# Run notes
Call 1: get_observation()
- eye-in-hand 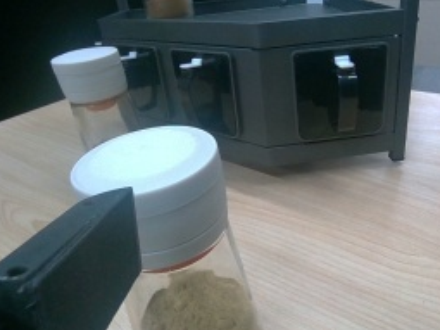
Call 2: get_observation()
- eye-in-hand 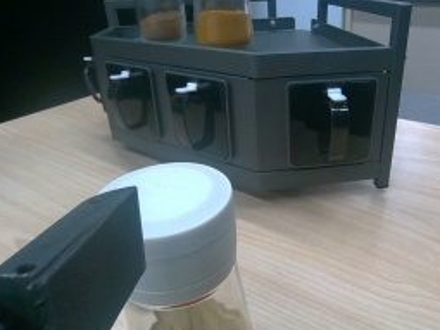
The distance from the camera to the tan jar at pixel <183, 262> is 5.7 inches.
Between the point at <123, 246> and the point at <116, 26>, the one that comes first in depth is the point at <123, 246>.
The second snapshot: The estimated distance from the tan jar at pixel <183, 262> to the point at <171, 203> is 1.0 inches.
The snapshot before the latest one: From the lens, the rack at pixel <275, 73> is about 12.8 inches away.
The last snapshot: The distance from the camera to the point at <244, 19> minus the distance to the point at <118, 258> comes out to 13.0 inches.
